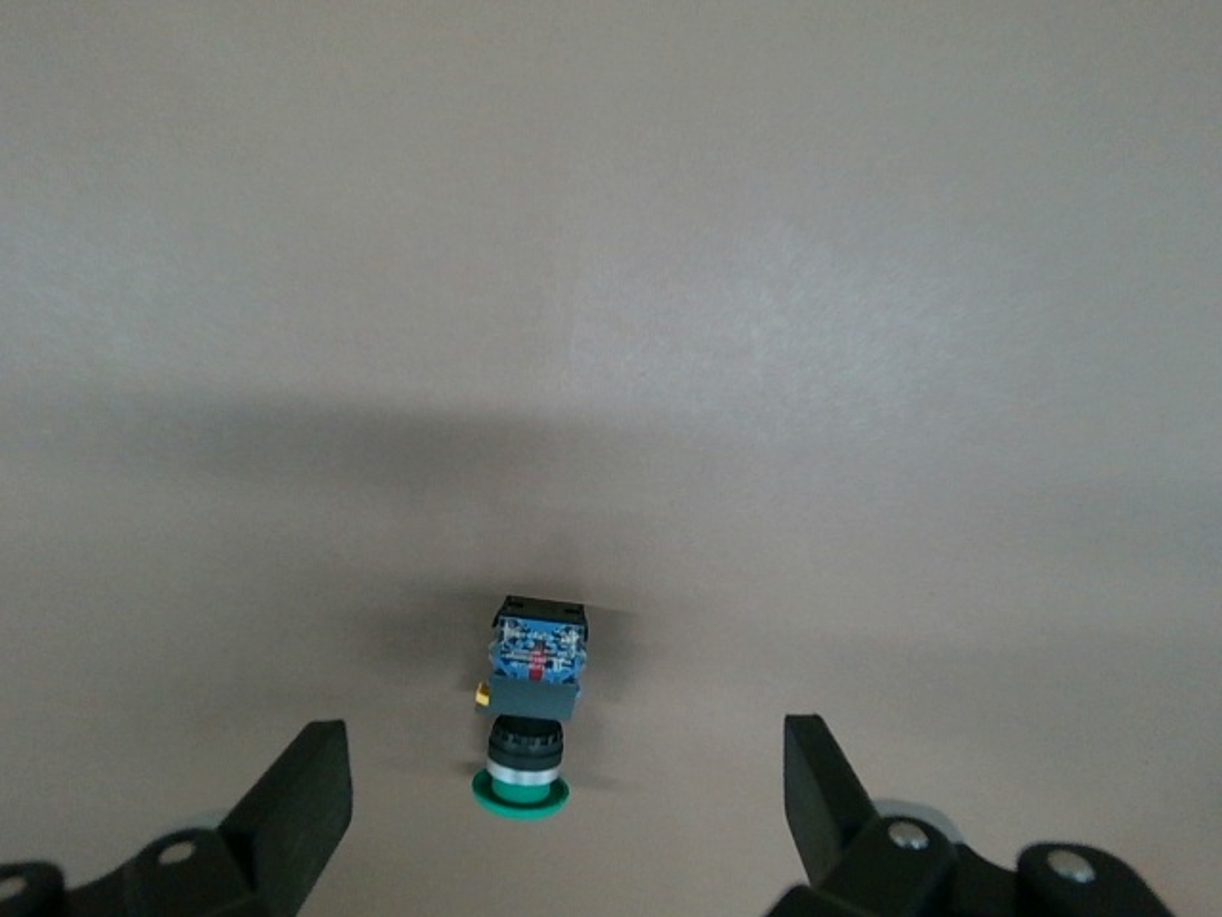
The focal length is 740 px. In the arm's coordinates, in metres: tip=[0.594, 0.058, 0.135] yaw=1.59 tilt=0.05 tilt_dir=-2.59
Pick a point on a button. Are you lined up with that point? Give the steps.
Button: at (535, 711)
Going straight down, the gripper lands at: (593, 583)
Gap right in the image ~ -0.021 m
Gap up in the image ~ -0.041 m
Image right, in the arm's axes = (cos(yaw), sin(yaw)) = (cos(1.59), sin(1.59)) = (-0.019, 1.000)
Image up, in the arm's axes = (-sin(yaw), cos(yaw)) = (-1.000, -0.019)
Move = gap right * image right + gap up * image up = -0.021 * (-0.019, 1.000) + (-0.041) * (-1.000, -0.019) = (0.041, -0.020) m
Target = tip + move = (0.594, 0.058) + (0.041, -0.020) = (0.635, 0.038) m
Length of the move = sqrt(0.041**2 + (-0.020)**2) = 0.046 m
Lined up (within 0.02 m)? 0.046 >= 0.02, so no
